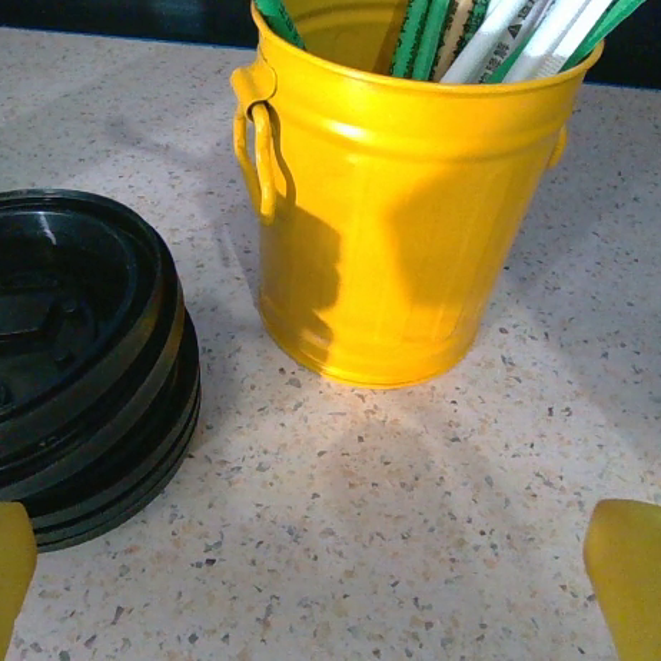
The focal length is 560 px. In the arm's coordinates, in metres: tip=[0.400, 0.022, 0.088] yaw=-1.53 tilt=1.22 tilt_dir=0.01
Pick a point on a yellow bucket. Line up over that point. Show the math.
Yellow bucket: at (412, 218)
Spot straight below the gripper: (285, 650)
Gap right in the picture ≈ 0.028 m
Gap up in the picture ≈ 0.084 m
Picture right, in the arm's axes = (cos(yaw), sin(yaw)) = (cos(-1.53), sin(-1.53)) = (0.041, -0.999)
Picture up, in the arm's axes = (-sin(yaw), cos(yaw)) = (0.999, 0.041)
Move = gap right × picture right + gap up × picture up = 0.028 × (0.041, -0.999) + 0.084 × (0.999, 0.041) = (0.085, -0.025) m
Target = tip + move = (0.400, 0.022) + (0.085, -0.025) = (0.485, -0.003) m
Distance to move = √(0.085² + (-0.025)²) = 0.089 m
Lined up before moving (within 0.02 m)? 0.089 ≥ 0.02, so no
